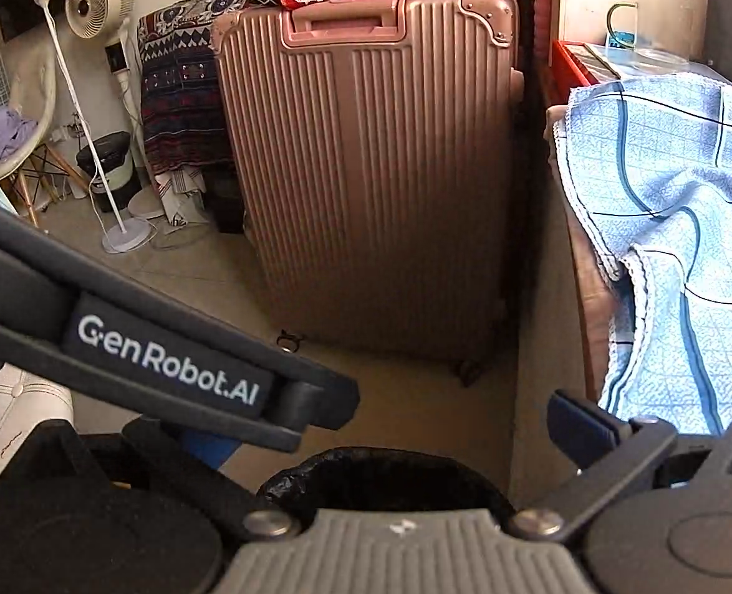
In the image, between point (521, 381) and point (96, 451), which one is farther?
point (521, 381)

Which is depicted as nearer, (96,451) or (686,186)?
(96,451)

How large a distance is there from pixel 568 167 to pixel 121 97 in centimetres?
192.4

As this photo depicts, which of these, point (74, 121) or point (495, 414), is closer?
point (495, 414)

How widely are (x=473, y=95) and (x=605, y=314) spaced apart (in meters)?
0.479

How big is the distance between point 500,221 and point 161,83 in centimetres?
114.8

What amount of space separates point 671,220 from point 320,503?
42.8 centimetres

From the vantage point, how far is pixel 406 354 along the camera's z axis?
1.050m

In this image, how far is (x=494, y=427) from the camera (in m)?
0.882

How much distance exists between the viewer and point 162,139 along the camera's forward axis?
1361 millimetres

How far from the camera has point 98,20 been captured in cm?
119.9

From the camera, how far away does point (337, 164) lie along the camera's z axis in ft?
2.411

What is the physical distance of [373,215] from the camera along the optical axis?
782 mm

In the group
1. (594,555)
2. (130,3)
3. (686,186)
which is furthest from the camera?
(130,3)

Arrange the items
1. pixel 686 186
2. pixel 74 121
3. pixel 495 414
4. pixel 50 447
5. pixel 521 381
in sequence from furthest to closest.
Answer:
pixel 74 121 > pixel 495 414 > pixel 521 381 > pixel 686 186 > pixel 50 447

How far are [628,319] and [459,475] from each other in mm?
318

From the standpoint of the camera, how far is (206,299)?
1.290 meters

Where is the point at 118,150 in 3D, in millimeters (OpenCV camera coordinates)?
(-1050, -596, 1681)

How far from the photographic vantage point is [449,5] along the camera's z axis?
52.0 cm

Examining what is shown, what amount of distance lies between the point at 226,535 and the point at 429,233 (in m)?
0.741

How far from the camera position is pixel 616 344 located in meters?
0.161

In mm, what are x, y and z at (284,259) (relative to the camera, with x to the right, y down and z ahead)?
(-165, -75, 923)

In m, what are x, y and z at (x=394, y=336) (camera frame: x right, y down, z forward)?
(0.060, 0.083, 0.978)
